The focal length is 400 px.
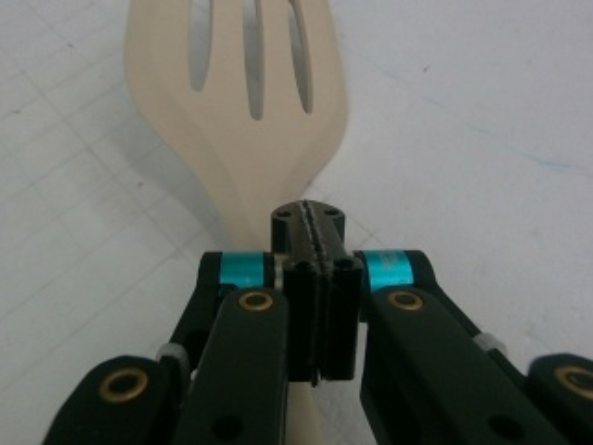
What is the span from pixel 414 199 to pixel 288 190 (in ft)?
0.158

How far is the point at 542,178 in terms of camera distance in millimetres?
140

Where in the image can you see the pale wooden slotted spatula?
[241, 102]

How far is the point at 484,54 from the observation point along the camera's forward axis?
0.169 metres

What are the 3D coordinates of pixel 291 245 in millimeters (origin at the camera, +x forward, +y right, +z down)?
(80, -1, 5)

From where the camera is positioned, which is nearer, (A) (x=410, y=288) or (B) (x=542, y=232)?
(A) (x=410, y=288)

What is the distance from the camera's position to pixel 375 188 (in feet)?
0.453

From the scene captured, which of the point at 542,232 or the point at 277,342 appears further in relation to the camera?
the point at 542,232

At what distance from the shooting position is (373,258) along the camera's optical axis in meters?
0.078

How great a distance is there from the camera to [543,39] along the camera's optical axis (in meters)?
0.173

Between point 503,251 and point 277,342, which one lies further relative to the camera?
point 503,251

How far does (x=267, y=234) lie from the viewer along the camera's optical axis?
0.342 ft

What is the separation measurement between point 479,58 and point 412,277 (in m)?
0.130

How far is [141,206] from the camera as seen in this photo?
13.4cm

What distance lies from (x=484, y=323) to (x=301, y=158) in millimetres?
70

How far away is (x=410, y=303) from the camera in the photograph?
6.9cm

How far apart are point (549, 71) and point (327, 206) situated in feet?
0.423

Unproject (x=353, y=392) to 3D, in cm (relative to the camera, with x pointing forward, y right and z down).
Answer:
(10.0, 1.4, 4.2)
